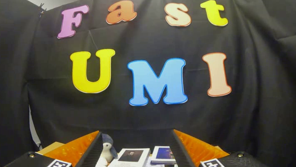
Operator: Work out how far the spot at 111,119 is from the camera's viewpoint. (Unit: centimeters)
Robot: 83.7
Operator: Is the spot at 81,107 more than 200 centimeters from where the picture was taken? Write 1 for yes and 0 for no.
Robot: 0
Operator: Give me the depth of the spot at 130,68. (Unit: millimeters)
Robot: 861
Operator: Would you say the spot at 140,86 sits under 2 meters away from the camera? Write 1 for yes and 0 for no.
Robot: 1
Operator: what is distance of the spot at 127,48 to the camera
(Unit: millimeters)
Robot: 881
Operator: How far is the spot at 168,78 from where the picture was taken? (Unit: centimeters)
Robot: 83.0
